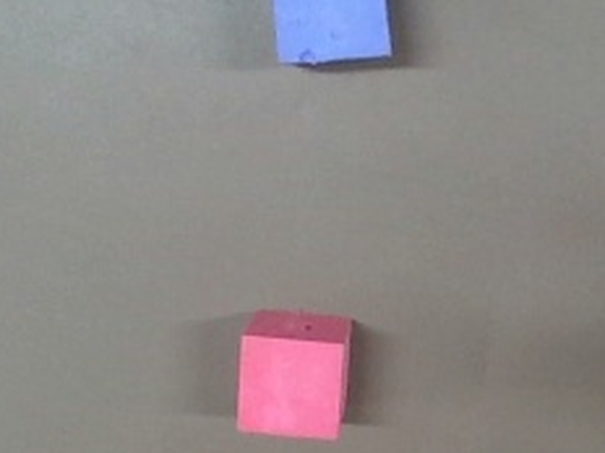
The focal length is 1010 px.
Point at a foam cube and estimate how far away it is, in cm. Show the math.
Location: (295, 355)
Endpoints: (287, 436), (298, 314)
Apparent span = sqrt((298 - 287)^2 + (436 - 314)^2) = 122 px
Real span ≈ 7.4 cm
Depth = focal length * real span / apparent span = 1010 * 7.4 / 122 = 61.3 cm
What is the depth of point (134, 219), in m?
0.630
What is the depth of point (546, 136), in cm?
61.5
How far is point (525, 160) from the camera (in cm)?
61.8
